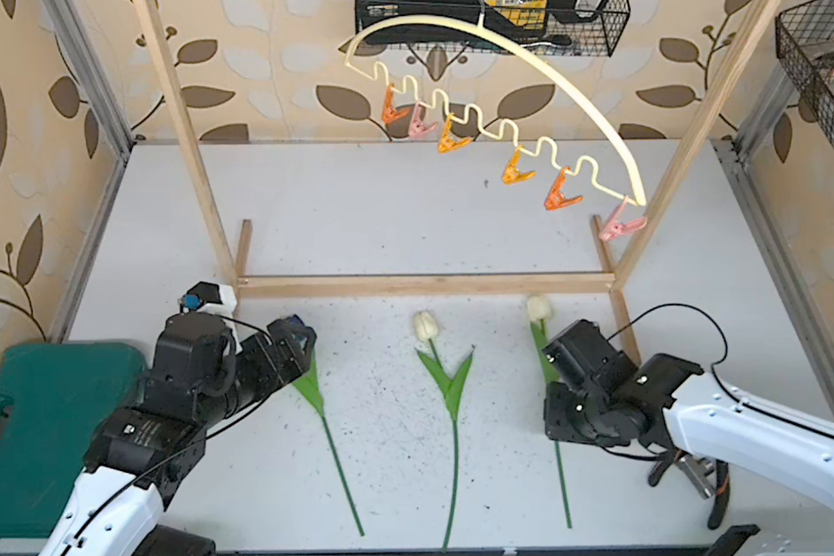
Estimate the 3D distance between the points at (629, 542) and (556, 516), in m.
0.090
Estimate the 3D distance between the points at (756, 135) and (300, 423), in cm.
96.3
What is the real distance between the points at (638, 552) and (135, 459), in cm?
63.2
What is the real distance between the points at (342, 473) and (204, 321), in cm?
34.6
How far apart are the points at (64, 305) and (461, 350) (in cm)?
65.4
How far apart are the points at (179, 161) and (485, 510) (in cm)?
57.5
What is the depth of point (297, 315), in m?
0.990
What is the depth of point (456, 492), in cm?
83.8
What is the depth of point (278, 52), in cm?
110.4
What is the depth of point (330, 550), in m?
0.797
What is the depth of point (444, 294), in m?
1.016
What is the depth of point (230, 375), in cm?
63.0
